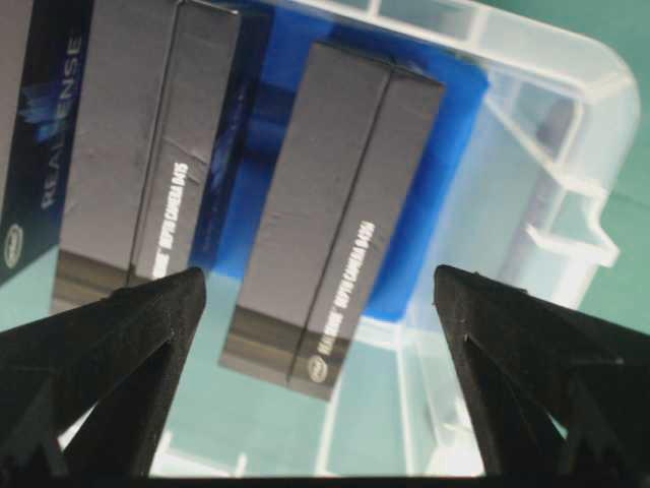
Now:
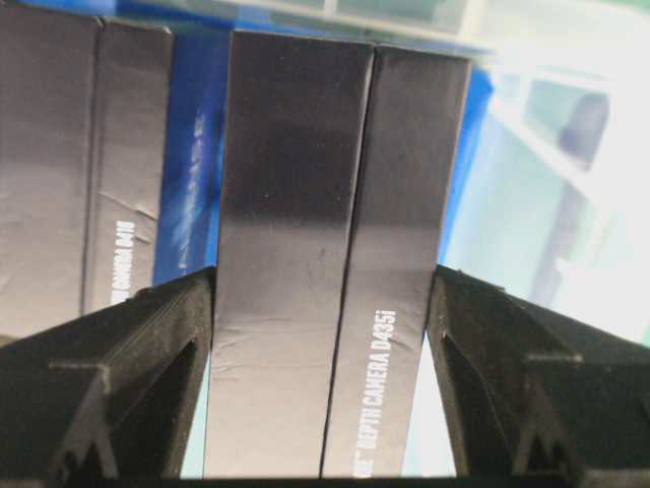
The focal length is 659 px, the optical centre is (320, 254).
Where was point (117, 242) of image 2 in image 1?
[173, 180]
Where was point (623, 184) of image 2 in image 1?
[579, 168]
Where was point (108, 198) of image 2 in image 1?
[169, 143]
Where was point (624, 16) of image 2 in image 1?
[591, 43]
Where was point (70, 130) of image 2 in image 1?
[145, 84]
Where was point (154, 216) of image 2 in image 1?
[206, 161]
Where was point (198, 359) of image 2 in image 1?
moved
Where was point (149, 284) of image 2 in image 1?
[194, 218]
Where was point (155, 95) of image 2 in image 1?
[219, 63]
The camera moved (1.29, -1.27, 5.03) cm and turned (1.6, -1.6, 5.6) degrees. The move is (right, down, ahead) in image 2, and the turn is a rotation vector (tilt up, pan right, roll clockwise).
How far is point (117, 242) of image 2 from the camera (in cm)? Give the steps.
In image 1: (173, 180)
Lens distortion: small
Corrected for the turn = (173, 180) rotated by (-1.6, 1.6, -5.6) degrees = (187, 213)
Parallax in x = 187 - 117 = 70 px
Pixels from centre = 187 - 320 = -133 px
Depth = (focal length * move right - pixels from centre * move ahead) / parallax = (659 * 1.29 - (-133) * 5.03) / 70 = (850.11 - (-668.99)) / 70 = 1519.1 / 70 = 21.7 cm
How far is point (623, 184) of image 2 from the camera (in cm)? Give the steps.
In image 1: (579, 168)
Lens distortion: small
Corrected for the turn = (579, 168) rotated by (-1.6, 1.6, -5.6) degrees = (591, 160)
Parallax in x = 591 - 623 = -32 px
Pixels from centre = 591 - 320 = 271 px
Depth = (focal length * move right - pixels from centre * move ahead) / parallax = (659 * 1.29 - 271 * 5.03) / (-32) = (850.11 - 1363.13) / (-32) = -513.02 / (-32) = 16.0 cm
